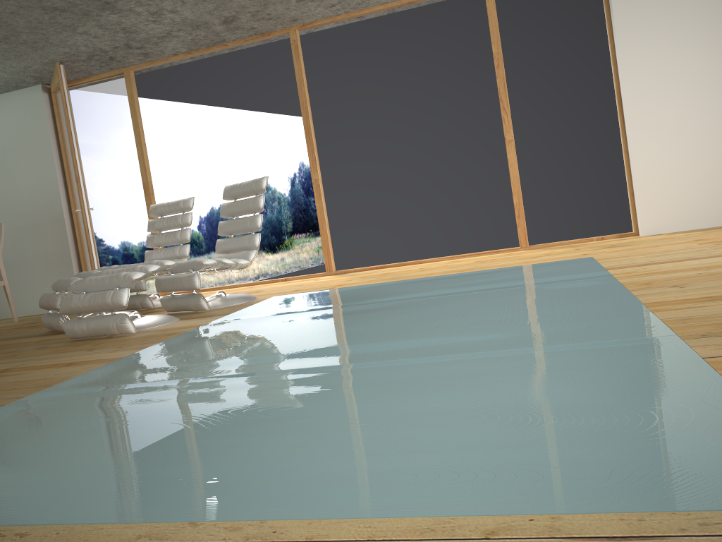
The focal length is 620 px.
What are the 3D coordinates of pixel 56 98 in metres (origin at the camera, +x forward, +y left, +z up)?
(6.53, 3.18, 1.60)

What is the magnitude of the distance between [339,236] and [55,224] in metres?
3.19

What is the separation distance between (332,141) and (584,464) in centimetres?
522

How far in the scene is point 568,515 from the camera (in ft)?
3.17

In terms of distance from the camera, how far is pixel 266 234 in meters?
6.35

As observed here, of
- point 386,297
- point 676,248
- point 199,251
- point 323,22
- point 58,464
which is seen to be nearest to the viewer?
point 58,464

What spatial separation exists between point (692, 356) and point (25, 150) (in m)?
7.01

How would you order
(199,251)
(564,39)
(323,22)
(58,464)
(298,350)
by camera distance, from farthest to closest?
1. (199,251)
2. (323,22)
3. (564,39)
4. (298,350)
5. (58,464)

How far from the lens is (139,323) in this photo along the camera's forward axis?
4144 mm

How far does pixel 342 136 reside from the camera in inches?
239

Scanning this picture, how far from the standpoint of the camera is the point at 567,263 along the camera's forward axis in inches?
165

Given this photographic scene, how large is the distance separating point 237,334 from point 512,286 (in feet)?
5.04

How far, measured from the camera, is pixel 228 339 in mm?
3174

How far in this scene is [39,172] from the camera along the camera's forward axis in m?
6.80

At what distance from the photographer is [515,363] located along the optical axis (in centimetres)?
190

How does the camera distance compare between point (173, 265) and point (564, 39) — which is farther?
point (564, 39)

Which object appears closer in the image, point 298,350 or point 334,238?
point 298,350

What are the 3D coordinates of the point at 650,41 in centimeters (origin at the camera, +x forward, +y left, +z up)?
(517, -240, 174)

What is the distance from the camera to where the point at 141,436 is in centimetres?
173

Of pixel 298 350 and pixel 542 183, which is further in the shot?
pixel 542 183

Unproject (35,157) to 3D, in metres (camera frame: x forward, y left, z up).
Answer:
(6.80, 3.54, 1.03)

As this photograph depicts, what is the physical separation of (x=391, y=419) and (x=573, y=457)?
497 mm

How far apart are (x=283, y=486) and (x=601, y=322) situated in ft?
4.84
